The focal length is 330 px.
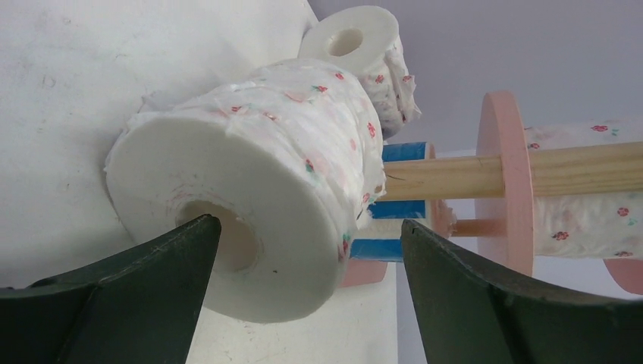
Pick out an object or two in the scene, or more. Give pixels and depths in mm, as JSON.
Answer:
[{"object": "dotted roll", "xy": [251, 159], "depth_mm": 111}]

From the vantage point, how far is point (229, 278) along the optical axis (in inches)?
5.93

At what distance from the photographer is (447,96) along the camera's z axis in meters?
0.619

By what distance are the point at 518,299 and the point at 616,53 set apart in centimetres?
62.5

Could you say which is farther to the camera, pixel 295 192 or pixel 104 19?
pixel 104 19

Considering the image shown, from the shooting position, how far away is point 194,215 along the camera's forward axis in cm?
13.9

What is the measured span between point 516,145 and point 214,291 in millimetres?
202

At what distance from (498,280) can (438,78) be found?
21.95 inches

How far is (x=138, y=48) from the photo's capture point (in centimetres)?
17.2

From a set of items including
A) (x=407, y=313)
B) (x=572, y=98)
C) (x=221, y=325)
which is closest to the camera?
(x=221, y=325)

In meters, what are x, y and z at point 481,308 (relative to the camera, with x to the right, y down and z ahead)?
(0.037, 0.028, 0.074)

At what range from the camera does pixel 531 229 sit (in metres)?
0.202

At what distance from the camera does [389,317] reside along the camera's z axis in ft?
2.320

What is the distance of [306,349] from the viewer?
1.084 ft

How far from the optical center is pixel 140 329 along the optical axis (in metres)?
0.086

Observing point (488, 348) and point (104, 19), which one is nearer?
point (488, 348)

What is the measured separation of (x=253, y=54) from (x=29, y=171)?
193 millimetres

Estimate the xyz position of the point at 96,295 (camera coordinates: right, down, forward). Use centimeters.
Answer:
(-4.7, 2.3, 6.8)
